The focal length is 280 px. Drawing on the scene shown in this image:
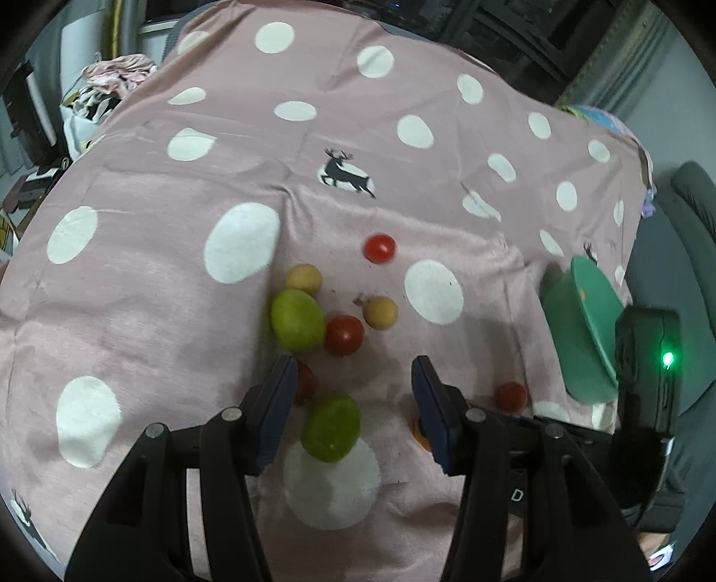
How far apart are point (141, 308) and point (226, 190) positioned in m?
0.126

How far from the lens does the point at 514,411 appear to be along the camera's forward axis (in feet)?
0.647

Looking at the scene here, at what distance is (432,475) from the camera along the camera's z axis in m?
0.162

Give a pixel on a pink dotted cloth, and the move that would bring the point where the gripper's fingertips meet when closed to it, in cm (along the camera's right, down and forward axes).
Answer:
[179, 251], offset (-14.3, -6.8, 5.4)

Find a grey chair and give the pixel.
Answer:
(689,215)

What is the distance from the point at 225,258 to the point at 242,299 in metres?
0.043

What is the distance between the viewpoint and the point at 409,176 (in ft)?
1.141

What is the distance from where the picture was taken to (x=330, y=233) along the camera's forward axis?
24.3 cm

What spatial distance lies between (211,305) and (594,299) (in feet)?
1.601

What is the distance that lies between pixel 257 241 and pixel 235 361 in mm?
91

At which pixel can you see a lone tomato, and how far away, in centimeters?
(379, 247), 24.0 centimeters

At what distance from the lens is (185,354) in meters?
0.152

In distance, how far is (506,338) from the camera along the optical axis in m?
0.249

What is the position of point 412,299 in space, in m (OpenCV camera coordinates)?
(0.048, 0.006, 0.246)

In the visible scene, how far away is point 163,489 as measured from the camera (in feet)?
0.136

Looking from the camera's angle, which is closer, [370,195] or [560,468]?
[560,468]

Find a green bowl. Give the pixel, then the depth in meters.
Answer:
[582,331], 0.208 meters

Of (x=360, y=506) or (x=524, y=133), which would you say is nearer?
(x=360, y=506)

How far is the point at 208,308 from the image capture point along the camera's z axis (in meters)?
0.169

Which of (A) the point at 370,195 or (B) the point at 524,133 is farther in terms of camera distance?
(B) the point at 524,133

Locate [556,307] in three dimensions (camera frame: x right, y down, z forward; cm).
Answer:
(22.5, 1.7, 25.4)
